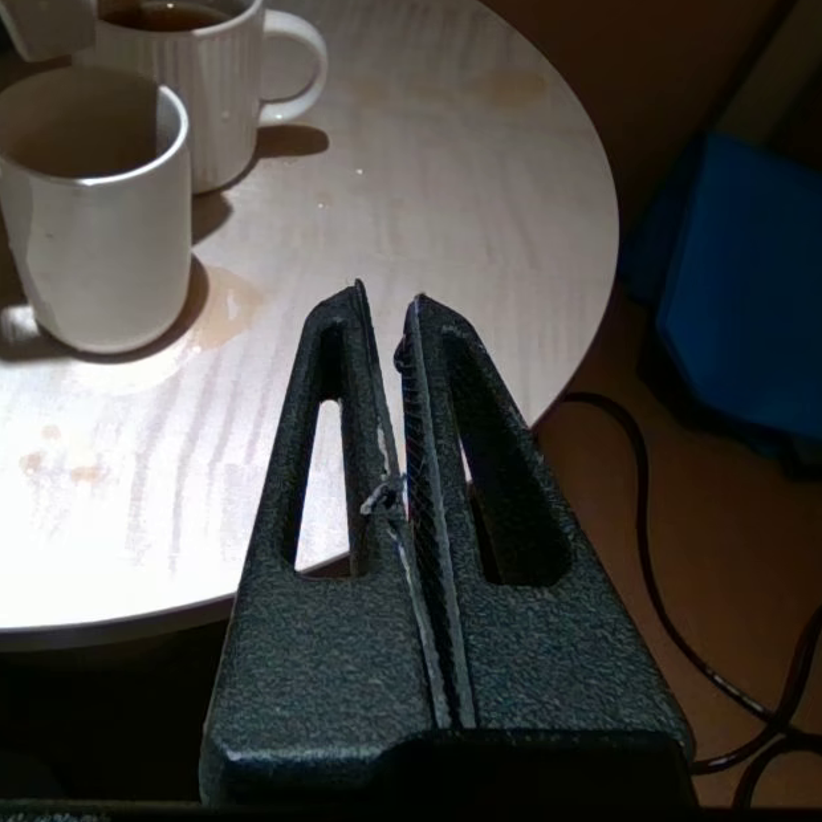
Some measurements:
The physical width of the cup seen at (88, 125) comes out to 2.7 inches.
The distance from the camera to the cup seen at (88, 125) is 13.4 inches.
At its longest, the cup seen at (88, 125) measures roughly 4.5 inches.
